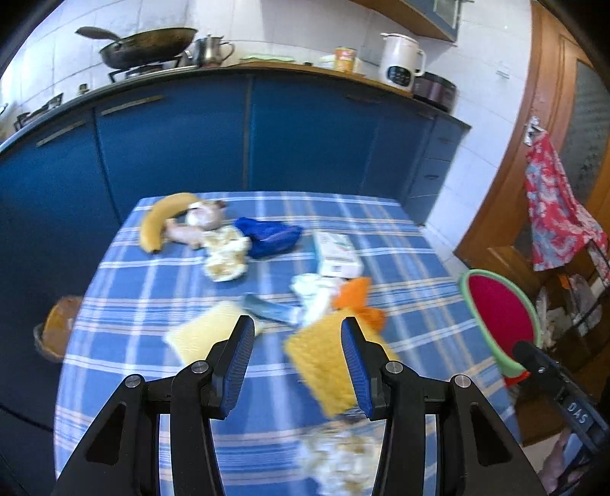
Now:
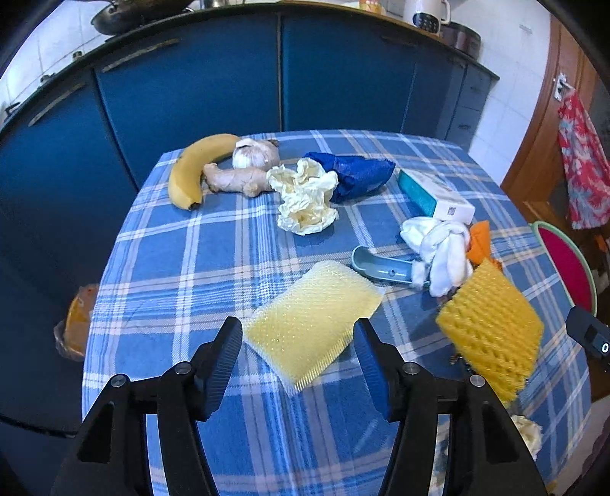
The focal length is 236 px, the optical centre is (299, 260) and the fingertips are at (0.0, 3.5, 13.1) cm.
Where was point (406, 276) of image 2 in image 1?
[287, 316]
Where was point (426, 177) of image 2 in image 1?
[332, 238]
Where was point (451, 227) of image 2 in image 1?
[322, 283]
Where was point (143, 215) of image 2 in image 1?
[120, 251]
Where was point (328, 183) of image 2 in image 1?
[237, 247]
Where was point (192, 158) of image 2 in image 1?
[159, 212]
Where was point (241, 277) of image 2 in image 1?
[175, 305]
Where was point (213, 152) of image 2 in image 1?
[174, 209]
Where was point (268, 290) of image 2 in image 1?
[190, 315]
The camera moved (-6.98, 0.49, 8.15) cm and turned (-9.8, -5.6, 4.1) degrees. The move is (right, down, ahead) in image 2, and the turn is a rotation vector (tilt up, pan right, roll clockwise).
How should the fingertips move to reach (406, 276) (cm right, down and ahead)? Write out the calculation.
Same point in image 1: (287, 316)
Lens distortion: too large to triangulate
Estimated depth ≈ 16.9 cm
Right of the camera ≈ 8.3 cm
Down from the camera ≈ 1.2 cm
Offset = (right, down, depth) − fingertips = (8.3, 1.2, 16.9) − (0.0, 3.5, 13.1) = (8.3, -2.3, 3.8) cm
Would closing now pinch that exact spot? no
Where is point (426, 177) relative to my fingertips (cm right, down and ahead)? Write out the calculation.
Same point in image 1: (332, 238)
Lens distortion: too large to triangulate
Estimated depth ≈ 22.5 cm
Right of the camera ≈ 14.3 cm
Down from the camera ≈ -9.3 cm
Offset = (right, down, depth) − fingertips = (14.3, -9.3, 22.5) − (0.0, 3.5, 13.1) = (14.3, -12.8, 9.4) cm
Would closing now pinch that exact spot? no
